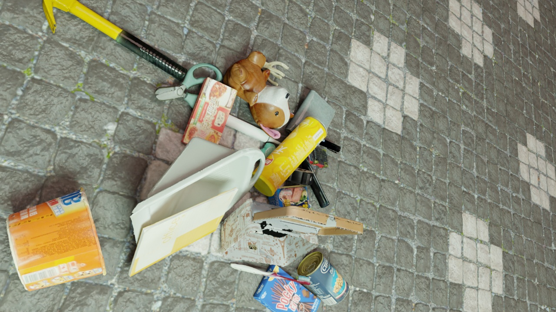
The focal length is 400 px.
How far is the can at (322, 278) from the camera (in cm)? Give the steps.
Edges: (303, 258), (341, 301)
True span across the view ~ 13.6 cm
Apparent span = sqrt((341 - 303)**2 + (301 - 258)**2) = 57 px
Depth = focal length * true span / apparent span = 400 * 13.6 / 57 = 95.4 cm
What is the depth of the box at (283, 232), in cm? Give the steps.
Edges: (227, 216), (362, 233)
True span across the view ~ 27.2 cm
Apparent span = sqrt((362 - 227)**2 + (233 - 216)**2) = 136 px
Depth = focal length * true span / apparent span = 400 * 27.2 / 136 = 80.0 cm
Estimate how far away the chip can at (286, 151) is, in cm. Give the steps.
Edges: (319, 121), (257, 190)
True span across the view ~ 21.6 cm
Apparent span = sqrt((319 - 257)**2 + (190 - 121)**2) = 93 px
Depth = focal length * true span / apparent span = 400 * 21.6 / 93 = 92.9 cm
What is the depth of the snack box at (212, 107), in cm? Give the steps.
Edges: (211, 78), (187, 143)
True span across the view ~ 15.2 cm
Apparent span = sqrt((211 - 187)**2 + (143 - 78)**2) = 69 px
Depth = focal length * true span / apparent span = 400 * 15.2 / 69 = 88.1 cm
